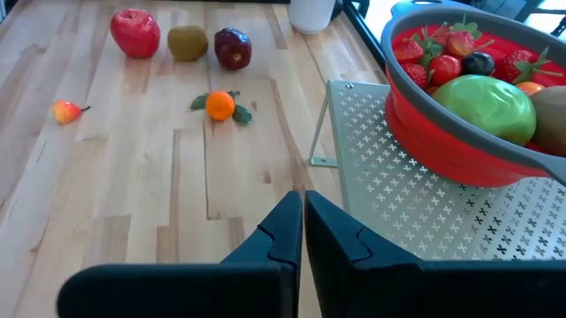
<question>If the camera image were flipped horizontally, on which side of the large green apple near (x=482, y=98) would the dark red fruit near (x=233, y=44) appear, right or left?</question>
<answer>Right</answer>
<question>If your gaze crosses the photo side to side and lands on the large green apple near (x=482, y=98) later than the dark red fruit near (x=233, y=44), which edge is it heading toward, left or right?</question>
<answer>Right</answer>
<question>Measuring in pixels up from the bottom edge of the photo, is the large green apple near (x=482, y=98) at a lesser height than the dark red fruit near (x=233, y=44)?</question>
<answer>Yes</answer>
